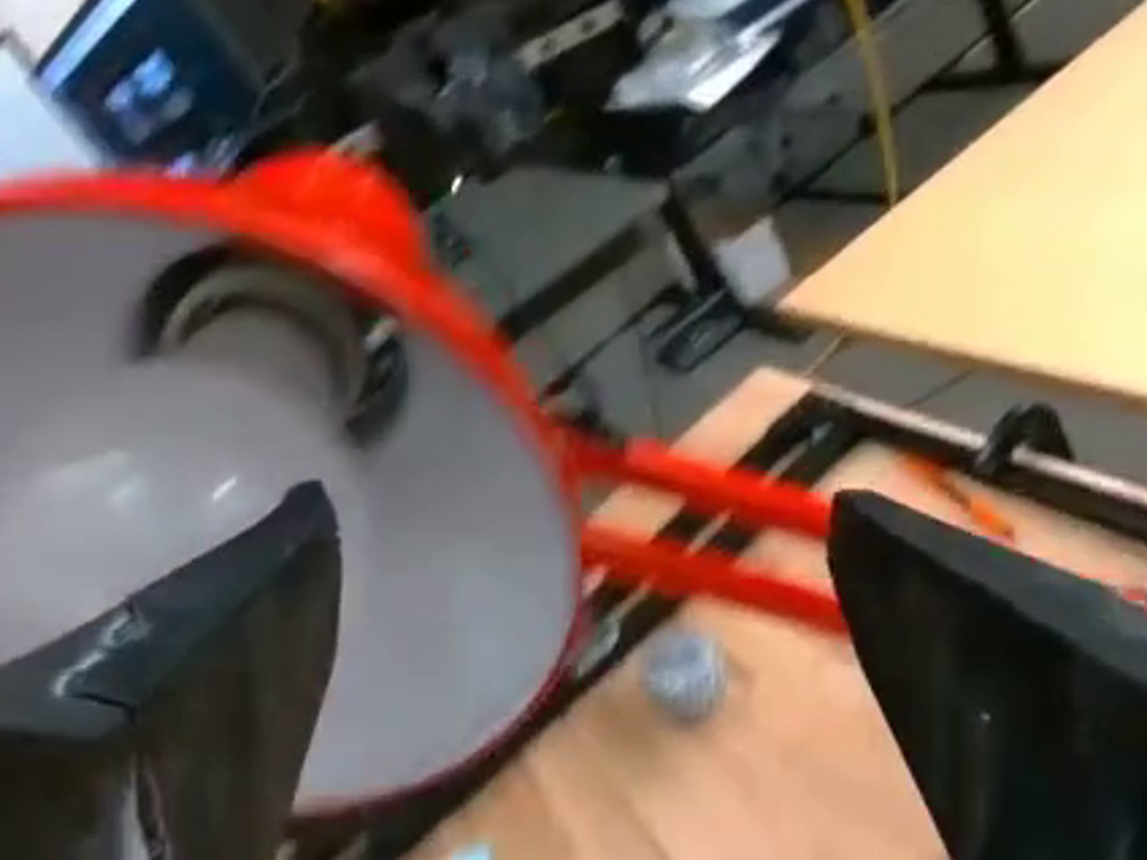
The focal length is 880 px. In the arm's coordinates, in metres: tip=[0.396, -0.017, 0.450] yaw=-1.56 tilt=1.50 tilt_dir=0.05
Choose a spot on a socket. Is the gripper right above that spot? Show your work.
Socket: at (266, 323)
Spot straight below the gripper: below the image
Gap right in the image ~ -0.033 m
Gap up in the image ~ 0.031 m
Image right, in the arm's axes = (cos(yaw), sin(yaw)) = (cos(-1.56), sin(-1.56)) = (0.011, -1.000)
Image up, in the arm's axes = (-sin(yaw), cos(yaw)) = (1.000, 0.011)
Move = gap right * image right + gap up * image up = -0.033 * (0.011, -1.000) + 0.031 * (1.000, 0.011) = (0.031, 0.033) m
Target = tip + move = (0.396, -0.017) + (0.031, 0.033) = (0.427, 0.016) m
Length of the move = sqrt(0.031**2 + 0.033**2) = 0.045 m
Lined up (within 0.02 m)? 0.045 >= 0.02, so no
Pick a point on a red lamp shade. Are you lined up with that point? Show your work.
Red lamp shade: at (147, 466)
Spot straight below the gripper: below the image
Gap right in the image ~ -0.059 m
Gap up in the image ~ 0.023 m
Image right, in the arm's axes = (cos(yaw), sin(yaw)) = (cos(-1.56), sin(-1.56)) = (0.011, -1.000)
Image up, in the arm's axes = (-sin(yaw), cos(yaw)) = (1.000, 0.011)
Move = gap right * image right + gap up * image up = -0.059 * (0.011, -1.000) + 0.023 * (1.000, 0.011) = (0.022, 0.059) m
Target = tip + move = (0.396, -0.017) + (0.022, 0.059) = (0.418, 0.042) m
Length of the move = sqrt(0.022**2 + 0.059**2) = 0.063 m
Lined up (within 0.02 m)? 0.063 >= 0.02, so no
